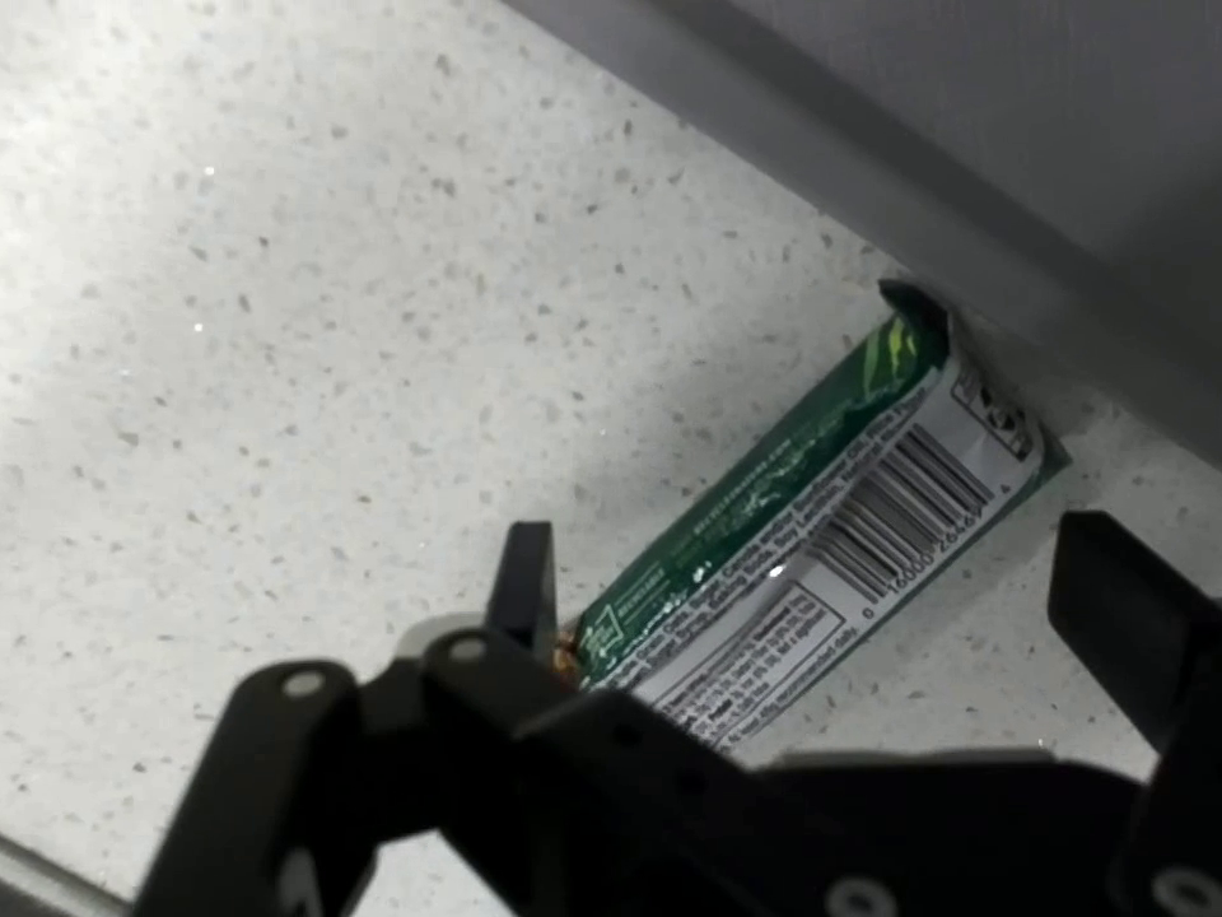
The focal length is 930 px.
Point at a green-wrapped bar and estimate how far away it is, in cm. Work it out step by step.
Location: (786, 547)
Edges: (738, 462), (880, 625)
Apparent size = √((880 − 738)² + (625 − 462)²) = 216 px
Actual size ≈ 4.4 cm
Depth = focal length × actual size / apparent size = 930 × 4.4 / 216 = 18.9 cm
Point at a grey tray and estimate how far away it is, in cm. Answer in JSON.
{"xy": [1208, 167], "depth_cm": 17.3}
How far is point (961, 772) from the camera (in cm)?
9.2
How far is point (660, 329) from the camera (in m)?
0.182
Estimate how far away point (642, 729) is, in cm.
9.1
